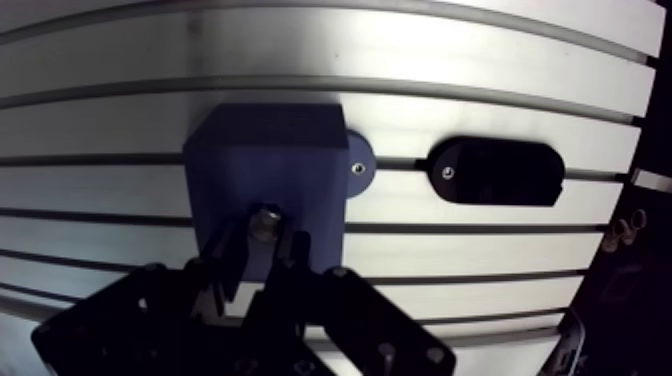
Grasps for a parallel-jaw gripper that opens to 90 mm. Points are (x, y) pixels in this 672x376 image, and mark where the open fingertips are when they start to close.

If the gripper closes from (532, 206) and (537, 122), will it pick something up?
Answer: Yes

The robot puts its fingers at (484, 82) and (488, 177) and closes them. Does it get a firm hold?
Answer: No

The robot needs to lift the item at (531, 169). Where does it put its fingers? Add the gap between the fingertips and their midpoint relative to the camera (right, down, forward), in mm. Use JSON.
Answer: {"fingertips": [[502, 213], [512, 119]], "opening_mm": 70, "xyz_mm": [117, -19, 235]}

